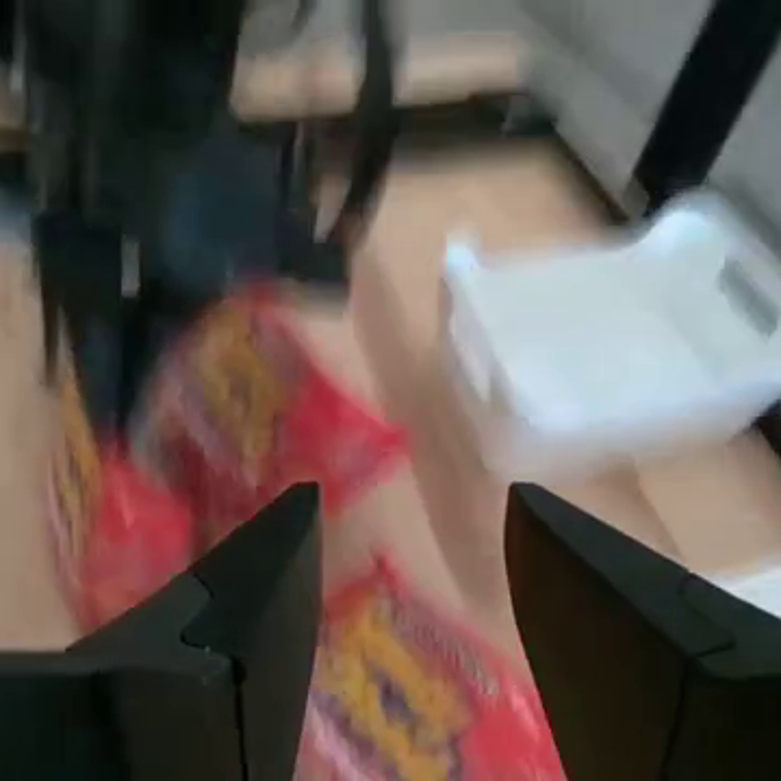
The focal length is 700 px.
> Considering only horizontal position, should the red packet at (248, 426) be moved right or left to be centred in the frame?
(1) left (2) right
(2)
> Tell me if the white bin at (634, 339) is on the left or right side of the fingertips as seen in the image.
(1) right (2) left
(1)
> Does a forward translation of 20 centimeters carry the gripper's fingertips past the point level with the white bin at (634, 339)?
(1) Yes (2) No
(2)
